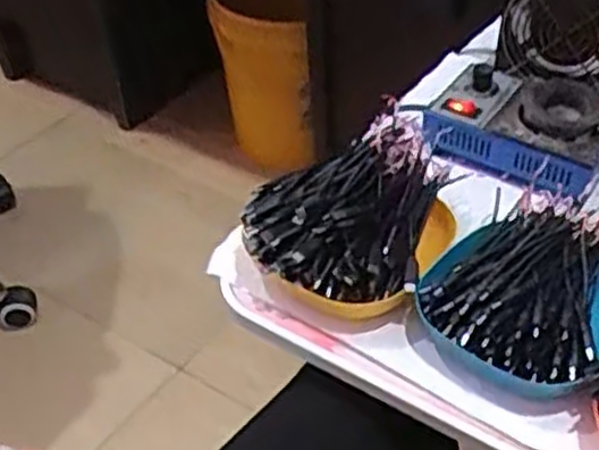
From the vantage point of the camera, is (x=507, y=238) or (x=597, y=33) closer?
(x=507, y=238)

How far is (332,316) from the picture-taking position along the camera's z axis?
1.915ft

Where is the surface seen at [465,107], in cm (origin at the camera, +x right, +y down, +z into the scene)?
(14.2, -9.9, 72.8)

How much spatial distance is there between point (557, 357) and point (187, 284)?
0.887 m

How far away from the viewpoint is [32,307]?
1.267 meters

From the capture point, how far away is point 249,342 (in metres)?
1.237

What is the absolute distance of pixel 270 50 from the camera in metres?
1.407

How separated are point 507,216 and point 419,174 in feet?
0.241

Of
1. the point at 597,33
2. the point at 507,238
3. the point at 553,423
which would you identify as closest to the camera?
the point at 553,423

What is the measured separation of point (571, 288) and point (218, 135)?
1088 millimetres

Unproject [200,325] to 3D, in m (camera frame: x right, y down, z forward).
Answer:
(-0.145, 0.150, 1.275)

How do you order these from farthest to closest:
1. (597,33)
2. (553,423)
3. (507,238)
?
(597,33) > (507,238) > (553,423)

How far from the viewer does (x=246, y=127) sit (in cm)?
152.6

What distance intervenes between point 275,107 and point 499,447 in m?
1.043

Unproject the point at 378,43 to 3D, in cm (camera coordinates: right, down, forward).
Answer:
(12.5, -27.6, 134.8)

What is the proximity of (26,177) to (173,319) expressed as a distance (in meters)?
0.417

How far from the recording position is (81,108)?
1720 millimetres

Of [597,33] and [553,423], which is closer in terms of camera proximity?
[553,423]

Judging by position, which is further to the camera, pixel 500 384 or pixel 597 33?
pixel 597 33

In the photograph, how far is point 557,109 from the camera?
2.299 feet

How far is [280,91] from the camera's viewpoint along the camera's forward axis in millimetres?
1461

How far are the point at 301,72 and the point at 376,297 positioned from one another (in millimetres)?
906

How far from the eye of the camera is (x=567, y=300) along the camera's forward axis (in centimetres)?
53.6
